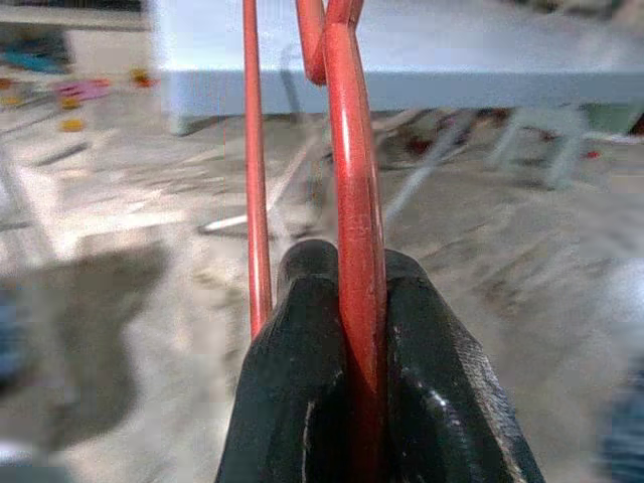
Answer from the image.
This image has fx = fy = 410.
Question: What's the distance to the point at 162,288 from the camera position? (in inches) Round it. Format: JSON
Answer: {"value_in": 42}

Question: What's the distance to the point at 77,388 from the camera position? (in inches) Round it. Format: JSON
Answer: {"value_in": 34}

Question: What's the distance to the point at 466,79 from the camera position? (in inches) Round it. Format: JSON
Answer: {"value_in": 18}

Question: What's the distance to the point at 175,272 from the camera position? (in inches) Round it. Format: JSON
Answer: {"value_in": 44}

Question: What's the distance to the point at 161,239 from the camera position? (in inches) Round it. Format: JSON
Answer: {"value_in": 48}

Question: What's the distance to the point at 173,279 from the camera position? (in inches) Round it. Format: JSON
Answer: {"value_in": 43}

